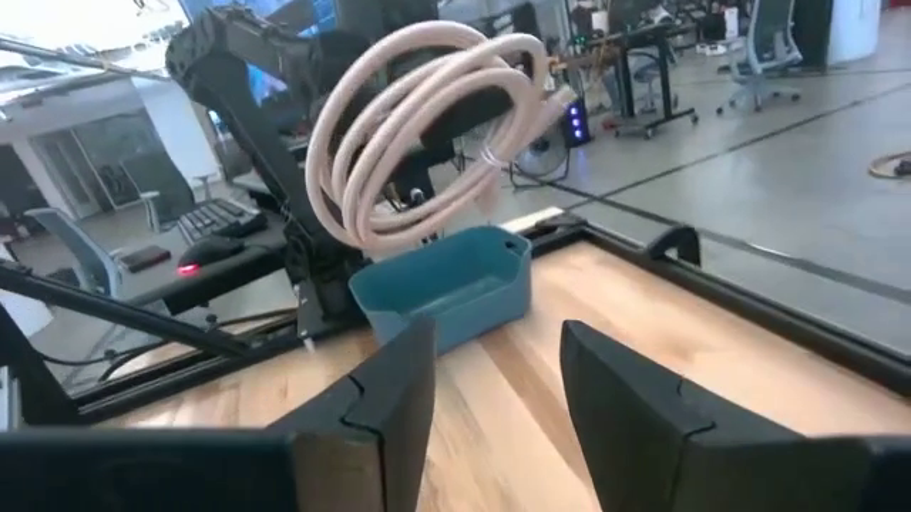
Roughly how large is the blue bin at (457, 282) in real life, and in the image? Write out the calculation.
Real size ≈ 18.3 cm
Opposite edges: (370, 322), (529, 263)
Size in pixels = √((529 − 370)² + (322 − 263)²) = 170 px
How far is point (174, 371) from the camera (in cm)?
61.0
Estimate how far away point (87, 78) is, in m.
3.735
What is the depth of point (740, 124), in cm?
426.9
